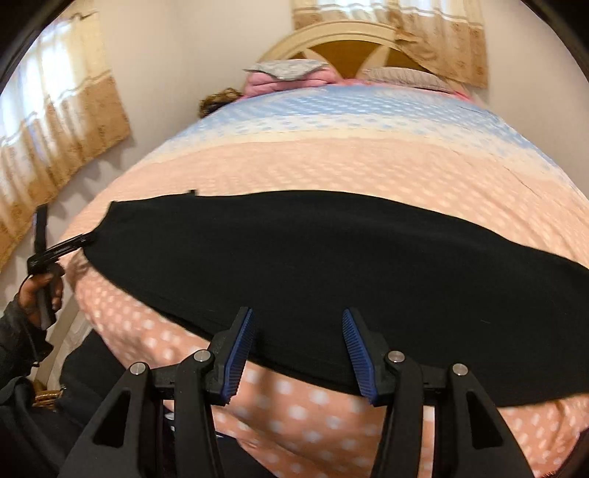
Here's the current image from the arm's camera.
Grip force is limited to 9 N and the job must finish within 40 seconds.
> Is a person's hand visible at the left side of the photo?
Yes, a hand is visible.
> i need the depth for the spot at (331, 265)
It's roughly 15.6 cm from the lens.
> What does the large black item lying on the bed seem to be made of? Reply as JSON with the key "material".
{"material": "fabric"}
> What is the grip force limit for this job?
9 N
> Need depth of pixel (321, 404) from the camera.
I'd estimate 12.1 cm.
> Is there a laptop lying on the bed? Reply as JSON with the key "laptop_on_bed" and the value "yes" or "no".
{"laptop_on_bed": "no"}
